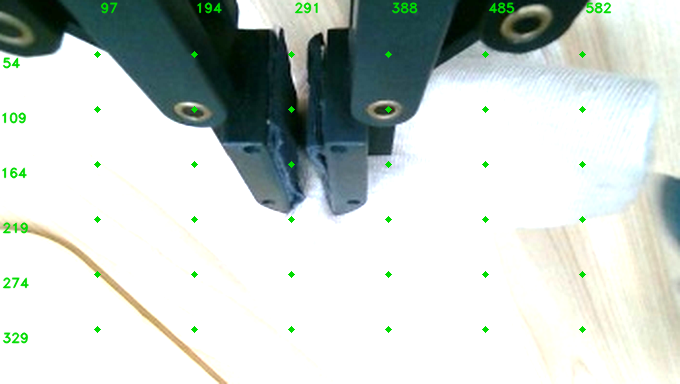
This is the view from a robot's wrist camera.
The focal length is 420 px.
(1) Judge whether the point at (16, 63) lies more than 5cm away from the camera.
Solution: Yes
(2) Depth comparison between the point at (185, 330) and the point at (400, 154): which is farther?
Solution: The point at (185, 330)
